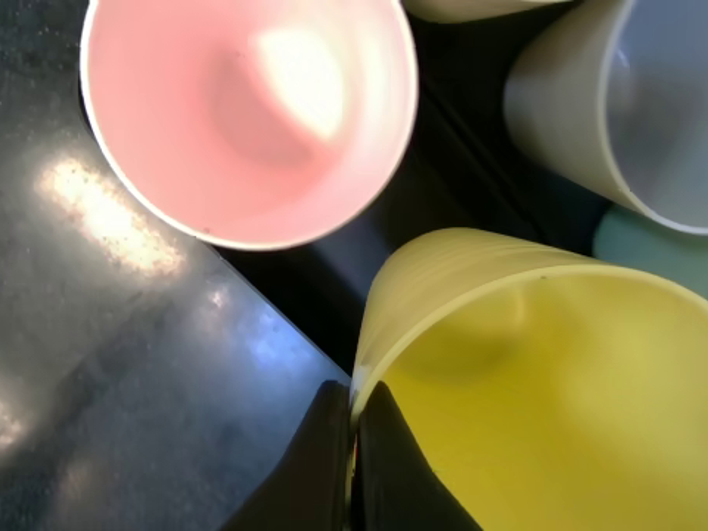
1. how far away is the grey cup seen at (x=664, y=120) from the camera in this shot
17.6 centimeters
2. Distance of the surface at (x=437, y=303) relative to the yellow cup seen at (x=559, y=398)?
7.9 centimeters
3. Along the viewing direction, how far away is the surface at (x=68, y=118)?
18.4 centimeters
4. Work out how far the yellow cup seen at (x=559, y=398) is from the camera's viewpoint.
14.5 centimeters
